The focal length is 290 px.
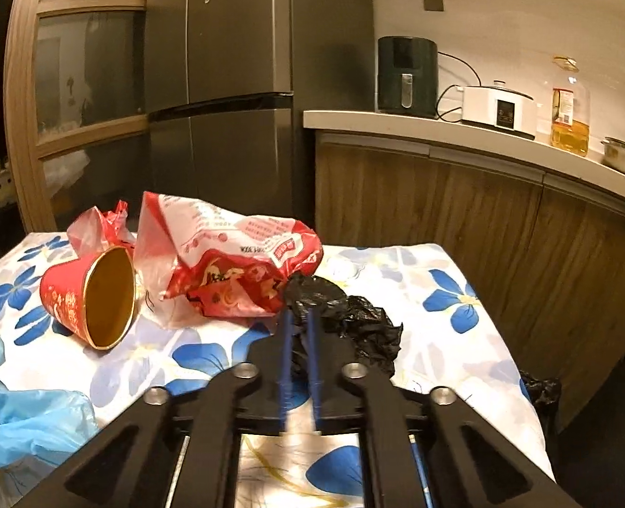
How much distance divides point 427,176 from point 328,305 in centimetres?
58.6

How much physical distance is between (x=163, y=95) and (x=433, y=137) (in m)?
0.899

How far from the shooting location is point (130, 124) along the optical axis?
0.928 meters

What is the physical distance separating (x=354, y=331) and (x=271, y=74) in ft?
2.116

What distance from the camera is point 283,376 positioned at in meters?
0.083

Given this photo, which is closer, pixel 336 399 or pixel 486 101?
pixel 336 399

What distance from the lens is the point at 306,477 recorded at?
0.112m

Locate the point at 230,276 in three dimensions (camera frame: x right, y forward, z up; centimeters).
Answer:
(-5.6, 19.1, -1.5)

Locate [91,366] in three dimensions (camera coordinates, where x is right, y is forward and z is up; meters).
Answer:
(-0.163, 0.155, -0.086)

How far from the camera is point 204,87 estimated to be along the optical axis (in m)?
0.703

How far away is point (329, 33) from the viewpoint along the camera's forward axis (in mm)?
701

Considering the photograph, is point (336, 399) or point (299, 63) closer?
point (336, 399)

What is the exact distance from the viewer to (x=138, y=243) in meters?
0.203

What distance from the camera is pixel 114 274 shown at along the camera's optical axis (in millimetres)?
196

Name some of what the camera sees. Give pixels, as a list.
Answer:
- tipped red paper cup (87, 299)

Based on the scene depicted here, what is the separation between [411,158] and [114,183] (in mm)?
1150

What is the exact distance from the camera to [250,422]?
66 mm

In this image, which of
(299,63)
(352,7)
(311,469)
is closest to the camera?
(311,469)
